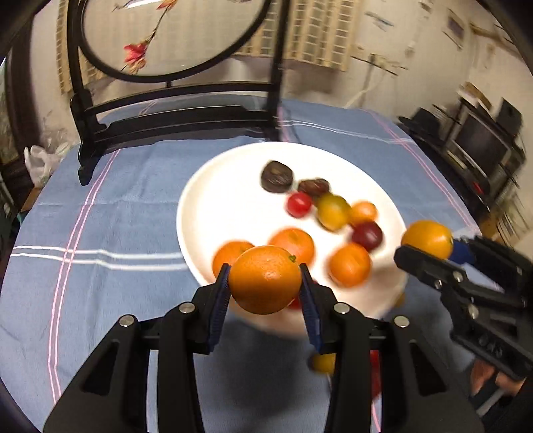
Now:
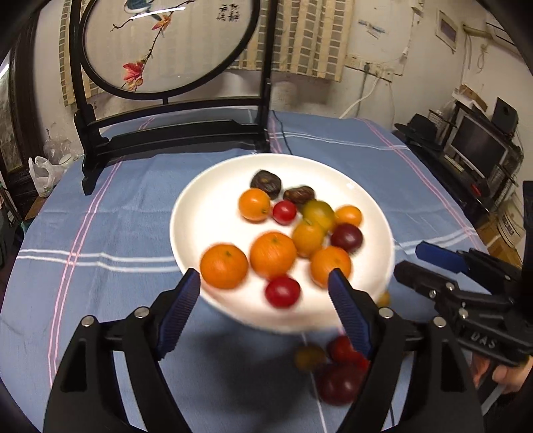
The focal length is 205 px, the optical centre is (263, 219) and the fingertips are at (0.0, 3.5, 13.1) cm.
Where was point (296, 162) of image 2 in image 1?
[311, 152]
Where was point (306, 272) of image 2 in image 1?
[325, 270]
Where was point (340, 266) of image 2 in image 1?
[360, 264]
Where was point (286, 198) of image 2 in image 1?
[301, 189]
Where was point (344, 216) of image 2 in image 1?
[360, 211]
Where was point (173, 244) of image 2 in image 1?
[181, 239]
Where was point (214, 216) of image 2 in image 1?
[223, 209]
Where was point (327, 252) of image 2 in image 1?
[348, 249]
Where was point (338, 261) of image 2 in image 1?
[358, 259]
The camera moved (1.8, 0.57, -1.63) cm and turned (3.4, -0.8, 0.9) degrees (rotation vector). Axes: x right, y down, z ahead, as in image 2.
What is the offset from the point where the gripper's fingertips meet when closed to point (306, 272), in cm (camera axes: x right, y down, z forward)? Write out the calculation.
Same point in image 1: (325, 270)
Lens distortion: small
With the camera's turn undone = (325, 270) rotated by (-3.4, 0.8, -0.9) degrees = (330, 282)
Parallax in x = 330 − 306 = 24 px
Pixels from centre = 330 − 263 = 67 px
Depth = (focal length × move right − pixels from centre × move ahead) / parallax = (205 × 1.8 − 67 × (-1.63)) / 24 = (369 − (-109.21)) / 24 = 478.21 / 24 = 19.9 cm
Right of the camera ≈ 4.4 cm
Down from the camera ≈ 5.4 cm
Offset = (right, down, depth) − fingertips = (4.4, 5.4, 19.9) − (0.0, 3.5, 13.1) = (4.4, 1.9, 6.8) cm
Would closing now pinch that exact spot? no
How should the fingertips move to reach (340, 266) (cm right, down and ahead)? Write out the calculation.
Same point in image 1: (360, 264)
Lens distortion: too large to triangulate
Estimated depth ≈ 17.3 cm
Right of the camera ≈ 7.0 cm
Down from the camera ≈ 4.2 cm
Offset = (right, down, depth) − fingertips = (7.0, 4.2, 17.3) − (0.0, 3.5, 13.1) = (7.0, 0.7, 4.2) cm
Would closing now pinch that exact spot? no
